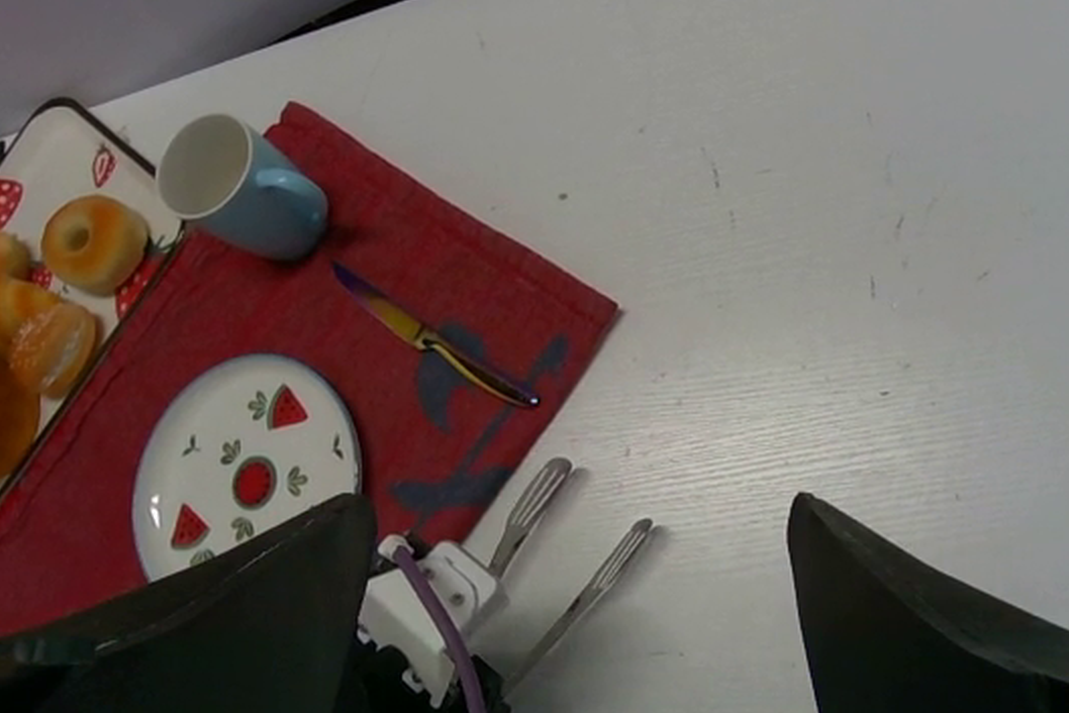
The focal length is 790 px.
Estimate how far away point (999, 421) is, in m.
0.46
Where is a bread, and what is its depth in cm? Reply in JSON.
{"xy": [93, 237], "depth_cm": 66.8}
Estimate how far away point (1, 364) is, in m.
0.68
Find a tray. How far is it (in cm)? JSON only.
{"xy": [67, 156], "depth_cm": 75.1}
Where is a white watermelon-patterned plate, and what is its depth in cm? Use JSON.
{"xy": [255, 443], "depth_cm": 60.1}
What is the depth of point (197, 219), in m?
0.54
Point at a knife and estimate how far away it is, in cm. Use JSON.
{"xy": [380, 308], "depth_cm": 59.4}
